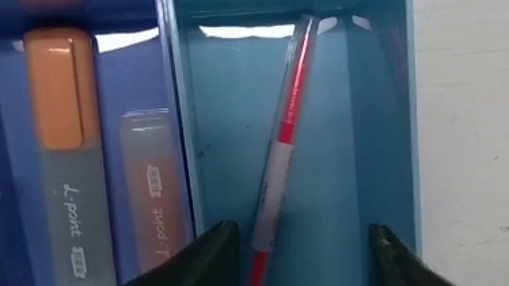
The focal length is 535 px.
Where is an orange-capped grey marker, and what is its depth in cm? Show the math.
Location: (63, 136)
Edge pixels: (42, 171), (104, 163)
Apparent size = sqrt((104 - 42)^2 + (171 - 163)^2) = 63 px
Physical size ≈ 2.3 cm
Distance from the camera = focal length * physical size / apparent size = 535 * 2.3 / 63 = 19.5 cm
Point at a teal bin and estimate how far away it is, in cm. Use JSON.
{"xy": [402, 117], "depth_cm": 18.1}
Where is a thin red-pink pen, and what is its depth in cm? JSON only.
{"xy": [277, 164], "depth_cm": 23.2}
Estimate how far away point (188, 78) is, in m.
0.209
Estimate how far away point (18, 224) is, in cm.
21.1
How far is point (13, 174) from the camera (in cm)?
21.1
